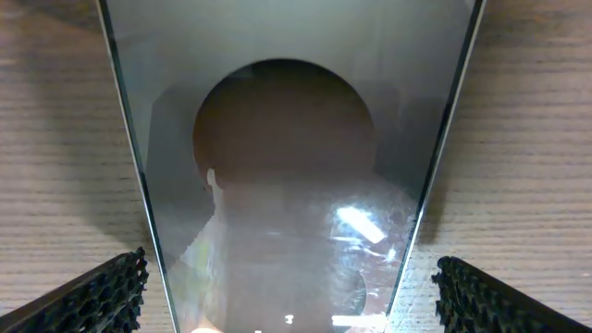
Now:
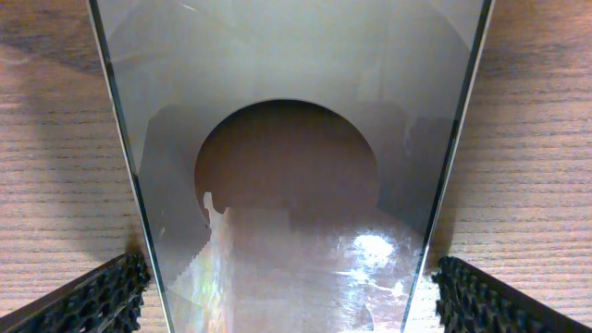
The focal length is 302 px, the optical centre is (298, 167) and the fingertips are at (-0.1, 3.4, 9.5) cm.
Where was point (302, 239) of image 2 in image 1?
[299, 204]
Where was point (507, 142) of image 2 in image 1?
[504, 113]
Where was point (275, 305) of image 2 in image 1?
[271, 271]
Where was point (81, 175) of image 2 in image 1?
[79, 137]
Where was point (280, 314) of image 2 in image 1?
[275, 278]
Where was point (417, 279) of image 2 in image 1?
[410, 247]
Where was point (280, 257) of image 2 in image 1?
[278, 222]
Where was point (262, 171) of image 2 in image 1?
[261, 135]
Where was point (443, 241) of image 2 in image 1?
[436, 211]
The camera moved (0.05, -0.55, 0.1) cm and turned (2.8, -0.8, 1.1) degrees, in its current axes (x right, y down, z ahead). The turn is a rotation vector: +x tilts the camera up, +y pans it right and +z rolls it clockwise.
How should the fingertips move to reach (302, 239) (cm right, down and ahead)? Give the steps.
Same point in image 1: (299, 204)
Lens distortion: small
With the camera's turn undone = (299, 204) rotated by (-2.8, 0.8, -1.1) degrees = (304, 219)
Shift in y = 219 - 239 = -20 px
Pixels from centre = 219 - 167 = 52 px
Depth = (focal length · move down - pixels from centre · move ahead) / shift = (302 · (-0.55) - 52 · 0.1) / (-20) = (-166.1 - 5.2) / (-20) = -171.3 / (-20) = 8.6 cm
Right of the camera = (x - centre x) · depth / focal length = (302 - 298) · 8.6 / 302 = 0.1 cm
Down from the camera = (y - centre y) · depth / focal length = (239 - 167) · 8.6 / 302 = 2.1 cm
From the fingertips = (right, down, depth) - fingertips = (0.1, 2.1, 8.6) - (-0.1, 3.4, 9.5) = (0.2, -1.3, -0.9) cm
Between the fingers? maybe
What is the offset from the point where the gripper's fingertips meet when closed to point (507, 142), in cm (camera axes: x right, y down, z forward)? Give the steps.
Same point in image 1: (504, 113)
Lens distortion: small
With the camera's turn undone = (504, 113) rotated by (-2.8, 0.8, -1.1) degrees = (508, 124)
Shift in y = 124 - 142 = -18 px
Pixels from centre = 124 - 167 = -43 px
Depth = (focal length · move down - pixels from centre · move ahead) / shift = (302 · (-0.55) - (-43) · 0.1) / (-18) = (-166.1 - (-4.3)) / (-18) = -161.8 / (-18) = 9.0 cm
Right of the camera = (x - centre x) · depth / focal length = (507 - 298) · 9.0 / 302 = 6.2 cm
Down from the camera = (y - centre y) · depth / focal length = (142 - 167) · 9.0 / 302 = -0.7 cm
From the fingertips = (right, down, depth) - fingertips = (6.2, -0.7, 9.0) - (-0.1, 3.4, 9.5) = (6.3, -4.1, -0.5) cm
Between the fingers? no
